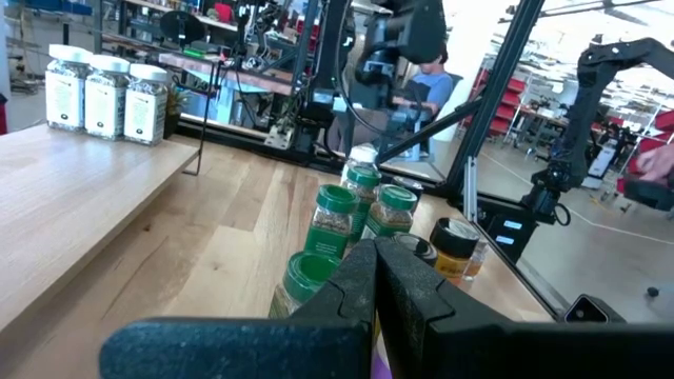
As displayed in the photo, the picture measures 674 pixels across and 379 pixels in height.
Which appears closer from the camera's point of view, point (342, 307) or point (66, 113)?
point (342, 307)

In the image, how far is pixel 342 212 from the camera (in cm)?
34.9

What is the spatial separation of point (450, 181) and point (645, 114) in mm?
4276

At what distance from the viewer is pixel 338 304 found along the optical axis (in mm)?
63

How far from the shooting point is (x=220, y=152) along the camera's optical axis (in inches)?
27.16

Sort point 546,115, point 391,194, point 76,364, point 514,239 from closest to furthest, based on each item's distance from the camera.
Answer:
point 76,364, point 391,194, point 514,239, point 546,115

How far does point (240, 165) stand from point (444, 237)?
43.4 centimetres

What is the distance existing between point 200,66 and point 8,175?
207.3cm

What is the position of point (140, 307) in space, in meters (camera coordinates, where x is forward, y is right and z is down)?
(0.289, -0.170, 0.099)

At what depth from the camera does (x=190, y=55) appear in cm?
228.4

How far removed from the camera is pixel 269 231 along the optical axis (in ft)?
1.50

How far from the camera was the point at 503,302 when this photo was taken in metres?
0.45

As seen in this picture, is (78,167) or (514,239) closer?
(78,167)

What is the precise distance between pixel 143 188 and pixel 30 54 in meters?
4.38

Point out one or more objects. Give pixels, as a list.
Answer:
- person (431, 73)

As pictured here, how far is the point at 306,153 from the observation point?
756mm

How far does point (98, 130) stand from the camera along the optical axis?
1.538ft

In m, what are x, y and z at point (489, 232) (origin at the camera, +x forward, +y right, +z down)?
(0.849, 0.375, 0.100)
